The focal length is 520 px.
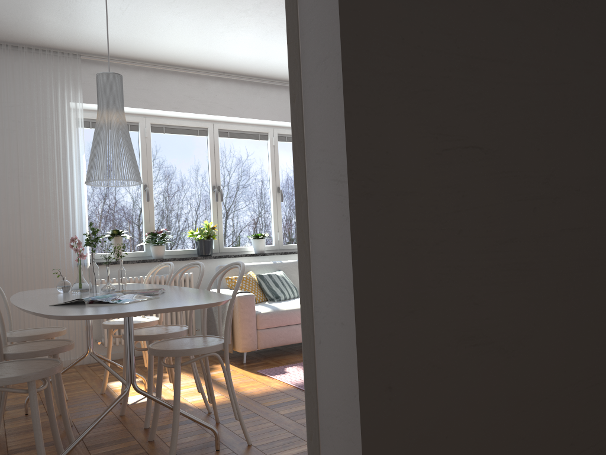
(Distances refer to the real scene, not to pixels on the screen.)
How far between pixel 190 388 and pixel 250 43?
10.3 feet

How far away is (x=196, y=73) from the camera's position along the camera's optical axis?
550cm

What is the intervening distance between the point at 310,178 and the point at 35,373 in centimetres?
192

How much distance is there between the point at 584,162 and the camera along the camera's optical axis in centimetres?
97

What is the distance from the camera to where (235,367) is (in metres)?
4.43

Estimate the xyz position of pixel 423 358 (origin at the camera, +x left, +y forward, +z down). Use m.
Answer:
(-0.17, 0.74, 0.17)

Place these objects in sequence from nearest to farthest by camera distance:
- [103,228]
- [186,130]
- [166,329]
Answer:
[166,329] < [103,228] < [186,130]

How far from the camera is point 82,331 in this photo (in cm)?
481

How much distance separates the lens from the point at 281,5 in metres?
4.17

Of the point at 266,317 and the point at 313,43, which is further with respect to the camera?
the point at 266,317

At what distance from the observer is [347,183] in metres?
0.69

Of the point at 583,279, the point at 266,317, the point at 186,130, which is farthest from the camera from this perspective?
the point at 186,130

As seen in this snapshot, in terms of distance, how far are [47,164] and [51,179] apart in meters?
0.13

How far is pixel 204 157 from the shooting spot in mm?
5852

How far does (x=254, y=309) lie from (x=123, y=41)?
105 inches

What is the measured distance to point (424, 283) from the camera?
75cm

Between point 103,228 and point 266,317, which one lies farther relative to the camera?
point 103,228

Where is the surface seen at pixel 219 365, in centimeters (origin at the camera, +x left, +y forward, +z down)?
(72, 453, 111)

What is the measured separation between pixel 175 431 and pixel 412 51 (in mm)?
2239

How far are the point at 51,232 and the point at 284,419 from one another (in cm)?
297

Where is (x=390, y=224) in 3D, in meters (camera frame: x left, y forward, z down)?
(-0.12, 0.72, -0.02)

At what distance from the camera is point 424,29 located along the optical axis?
2.54ft

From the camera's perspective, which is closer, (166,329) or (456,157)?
(456,157)
